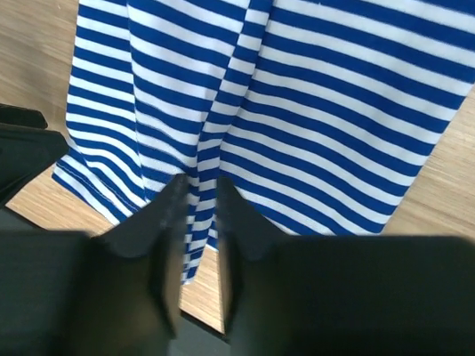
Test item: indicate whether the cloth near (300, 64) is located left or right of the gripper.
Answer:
right
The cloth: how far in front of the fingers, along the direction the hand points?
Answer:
about 1.1 inches
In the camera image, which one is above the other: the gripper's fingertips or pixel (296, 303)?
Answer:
the gripper's fingertips
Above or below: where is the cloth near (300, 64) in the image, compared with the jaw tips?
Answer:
above
